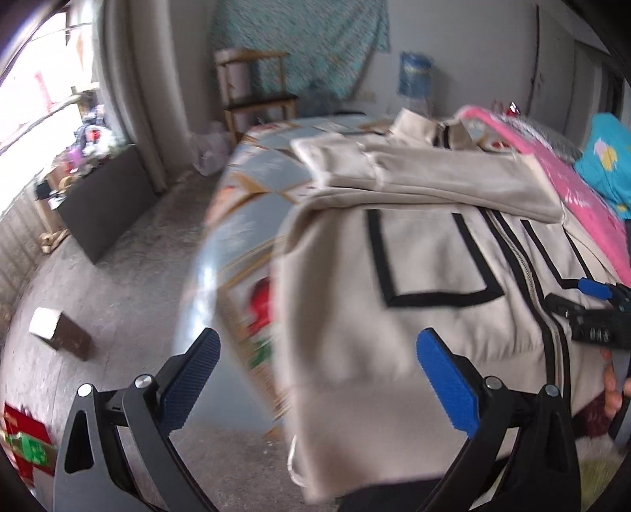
how much further is pixel (381, 277) than pixel (400, 386) from the cam
About 6.3 centimetres.
Give me the depth of pixel (286, 376).
About 13.6 centimetres.
what is distance of the bed seen at (252, 166) to the camera
About 35.8 centimetres.
Who's closer to the camera, pixel (136, 353) or pixel (238, 335)?
Pixel (238, 335).
what is distance of pixel (154, 203) to the camera
About 117.7 centimetres.
Tell me how far into the scene pixel (456, 183) sits, measured from the camera.
About 26.3 centimetres.
What's the length of the vector from pixel (286, 376) to the bed seen at (252, 166)?
About 32.8 centimetres.
